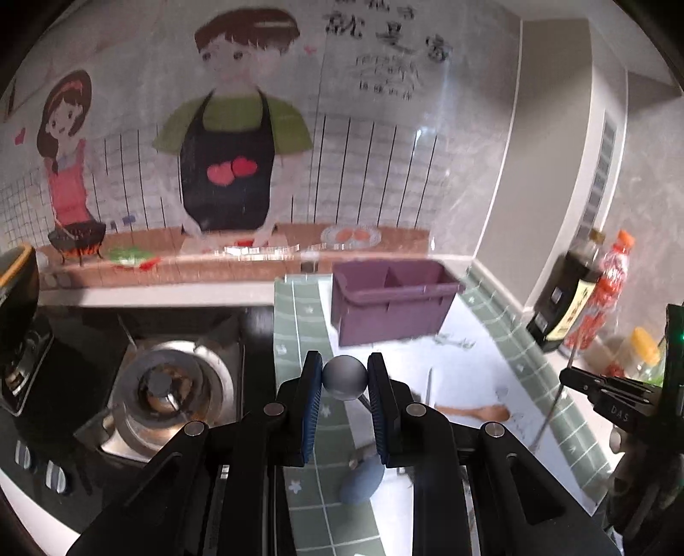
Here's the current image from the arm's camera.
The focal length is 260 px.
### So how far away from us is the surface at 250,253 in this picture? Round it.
Somewhere near 47 cm.

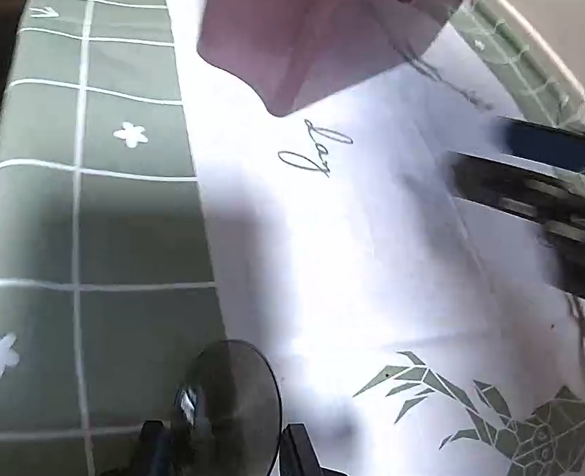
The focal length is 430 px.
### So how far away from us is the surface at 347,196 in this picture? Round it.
Somewhere near 20 cm.

